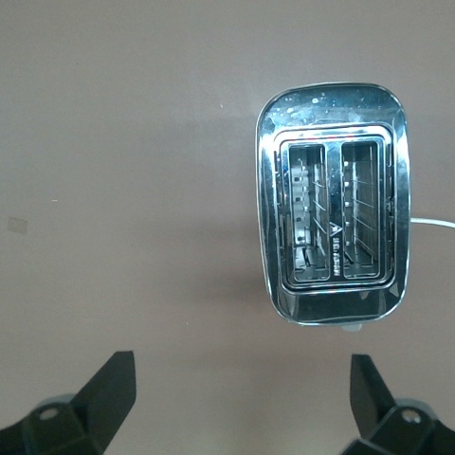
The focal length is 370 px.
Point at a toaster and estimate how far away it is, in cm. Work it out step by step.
Position in the image: (334, 213)
Edge pixels: (330, 83), (337, 324)
Apparent size = √((337 − 330)² + (324 − 83)²) = 241 px
Actual size ≈ 24.7 cm
Depth = focal length × actual size / apparent size = 370 × 24.7 / 241 = 37.9 cm
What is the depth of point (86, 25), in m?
0.517
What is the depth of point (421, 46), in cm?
51.9
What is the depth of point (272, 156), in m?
0.366
